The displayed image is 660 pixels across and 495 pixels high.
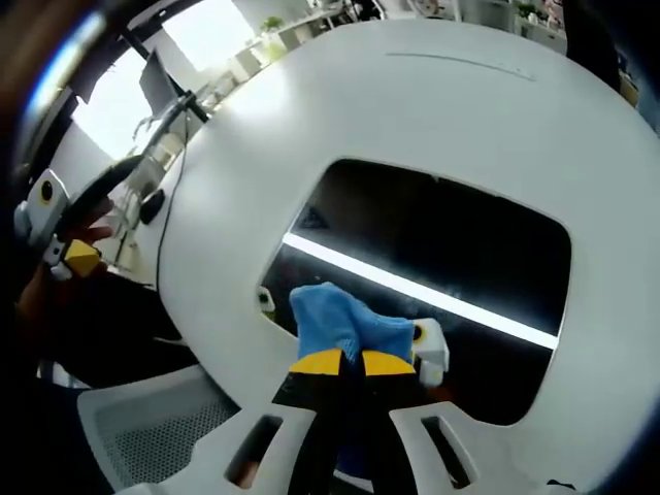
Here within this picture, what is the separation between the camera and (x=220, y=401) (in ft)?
0.507

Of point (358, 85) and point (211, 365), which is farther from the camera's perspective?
point (358, 85)

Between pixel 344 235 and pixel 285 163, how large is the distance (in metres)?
0.131

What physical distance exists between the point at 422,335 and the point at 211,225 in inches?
10.25

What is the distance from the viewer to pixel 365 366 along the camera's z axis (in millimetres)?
89

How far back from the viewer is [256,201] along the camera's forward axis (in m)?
0.224

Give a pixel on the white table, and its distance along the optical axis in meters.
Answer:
(413, 103), 0.210 meters

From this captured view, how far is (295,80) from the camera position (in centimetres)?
35.0

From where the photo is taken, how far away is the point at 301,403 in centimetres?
6.1

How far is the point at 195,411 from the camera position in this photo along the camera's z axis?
5.24 inches

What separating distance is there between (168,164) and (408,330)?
425.1 centimetres

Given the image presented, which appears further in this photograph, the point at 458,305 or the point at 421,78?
the point at 421,78

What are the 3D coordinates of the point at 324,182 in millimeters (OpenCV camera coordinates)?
(-16, -66, 195)

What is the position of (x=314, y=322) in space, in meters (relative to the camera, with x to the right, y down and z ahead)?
(-0.016, 0.041, 0.123)

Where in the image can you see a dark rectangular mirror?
(433,278)

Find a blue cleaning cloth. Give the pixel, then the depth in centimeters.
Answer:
(335,322), 11.7 centimeters

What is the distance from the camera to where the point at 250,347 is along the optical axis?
0.163 m

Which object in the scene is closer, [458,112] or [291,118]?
[458,112]

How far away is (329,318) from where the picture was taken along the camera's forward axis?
119mm

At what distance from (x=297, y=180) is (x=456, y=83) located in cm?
26.8
